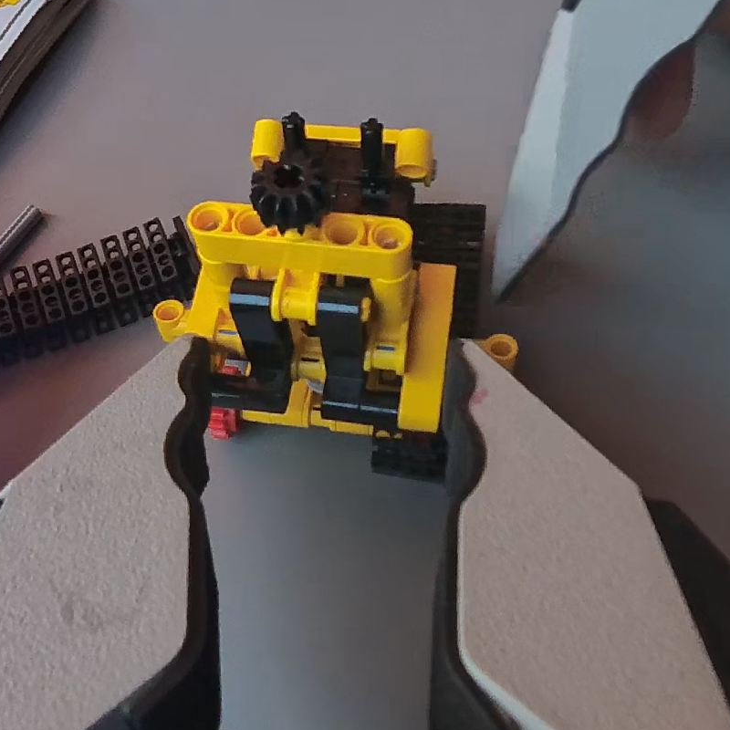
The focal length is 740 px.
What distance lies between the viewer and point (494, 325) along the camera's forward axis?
0.666 ft

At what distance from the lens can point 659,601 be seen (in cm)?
7.9

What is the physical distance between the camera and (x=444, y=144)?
234 mm

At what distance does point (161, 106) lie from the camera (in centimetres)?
24.2

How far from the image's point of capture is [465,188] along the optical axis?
226mm

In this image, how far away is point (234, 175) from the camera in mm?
227

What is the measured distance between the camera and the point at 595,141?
16.7 centimetres

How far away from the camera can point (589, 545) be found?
8.6cm
